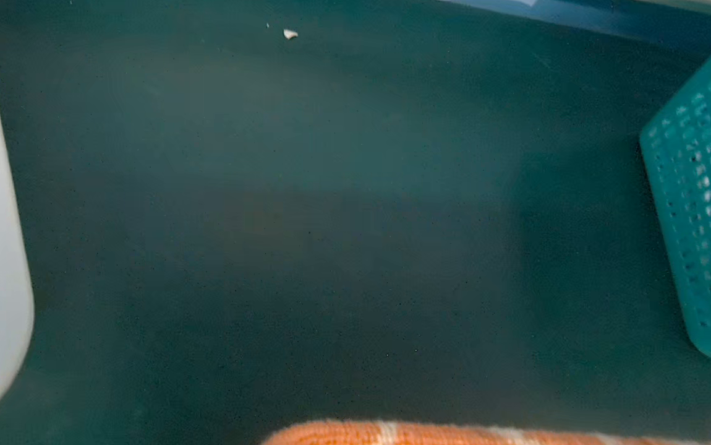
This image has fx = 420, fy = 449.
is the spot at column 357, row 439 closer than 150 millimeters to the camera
Yes
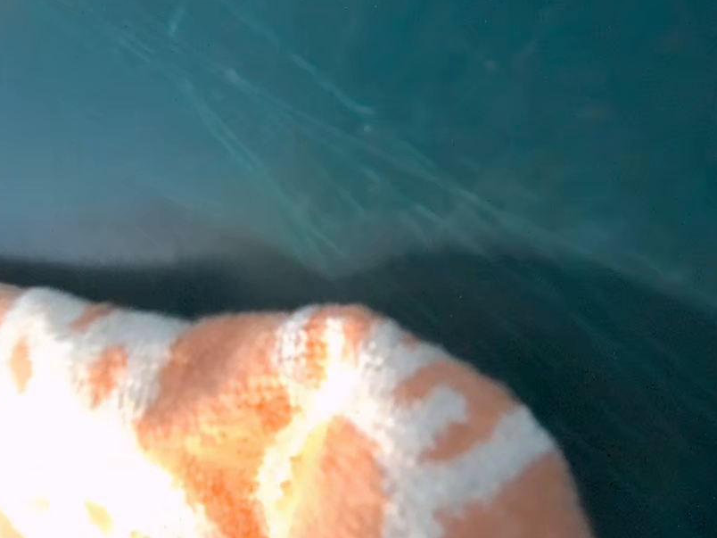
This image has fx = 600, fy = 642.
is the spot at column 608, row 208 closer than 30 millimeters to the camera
No
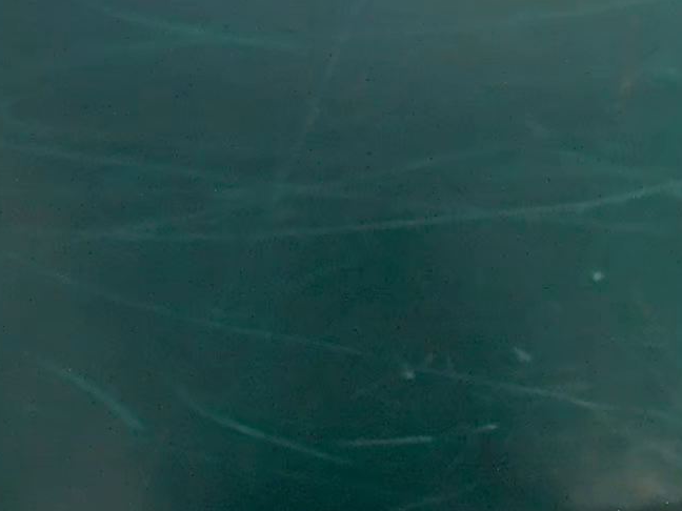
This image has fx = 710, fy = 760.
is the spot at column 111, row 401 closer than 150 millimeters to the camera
Yes
